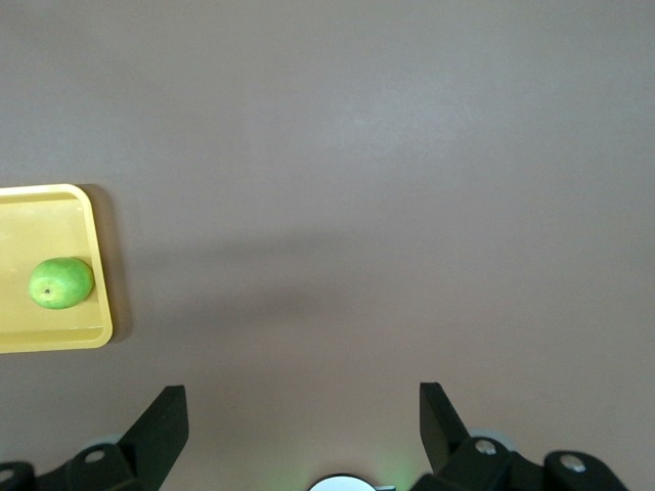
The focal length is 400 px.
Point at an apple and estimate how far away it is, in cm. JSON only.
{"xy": [60, 282], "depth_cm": 57.3}
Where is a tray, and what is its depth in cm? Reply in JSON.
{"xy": [42, 220], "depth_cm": 62.3}
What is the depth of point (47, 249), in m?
0.631
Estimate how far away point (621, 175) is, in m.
0.587
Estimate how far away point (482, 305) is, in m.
0.634
